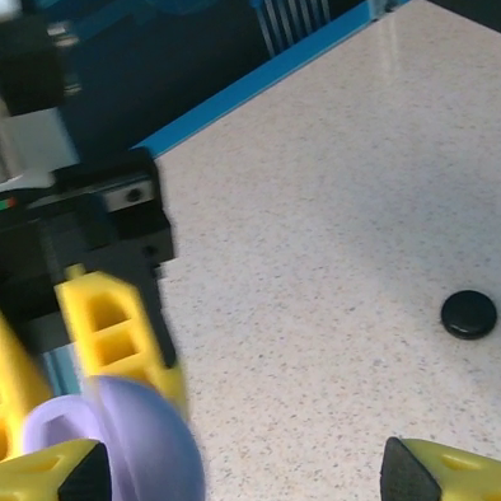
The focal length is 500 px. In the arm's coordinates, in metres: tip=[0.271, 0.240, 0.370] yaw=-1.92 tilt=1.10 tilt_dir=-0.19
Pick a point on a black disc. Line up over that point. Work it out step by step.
Black disc: at (468, 313)
Spot straight below the gripper: below the picture
Error right in the picture ≈ 0.112 m
Error up in the picture ≈ 0.212 m
Picture right, in the arm's axes = (cos(yaw), sin(yaw)) = (cos(-1.92), sin(-1.92)) = (-0.342, -0.940)
Picture up, in the arm's axes = (-sin(yaw), cos(yaw)) = (0.940, -0.342)
Move = error right * picture right + error up * picture up = 0.112 * (-0.342, -0.940) + 0.212 * (0.940, -0.342) = (0.161, -0.178) m
Goal = tip + move = (0.271, 0.240) + (0.161, -0.178) = (0.432, 0.062) m
Length of the move = sqrt(0.161^2 + (-0.178)^2) = 0.240 m
Lined up to begin with (within 0.02 m)? 0.240 >= 0.02, so no
